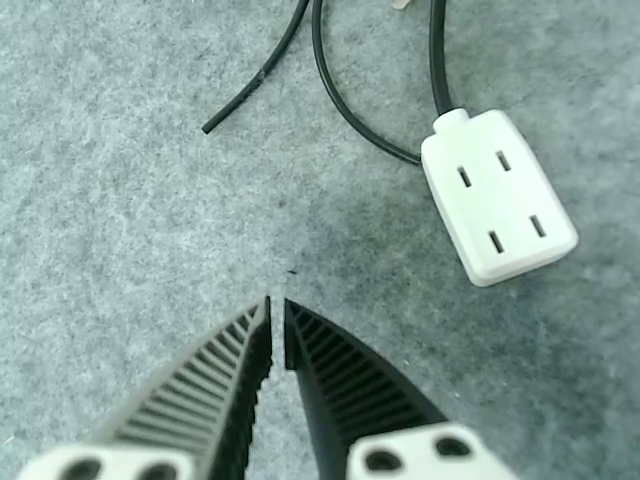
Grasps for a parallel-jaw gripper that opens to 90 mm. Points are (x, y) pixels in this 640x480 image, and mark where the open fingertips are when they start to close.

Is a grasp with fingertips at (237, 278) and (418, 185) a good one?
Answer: No

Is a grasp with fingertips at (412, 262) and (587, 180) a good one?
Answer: Yes

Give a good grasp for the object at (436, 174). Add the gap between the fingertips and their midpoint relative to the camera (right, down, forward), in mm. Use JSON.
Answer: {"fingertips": [[410, 234], [572, 168]], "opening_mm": 54, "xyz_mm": [56, -12, 148]}

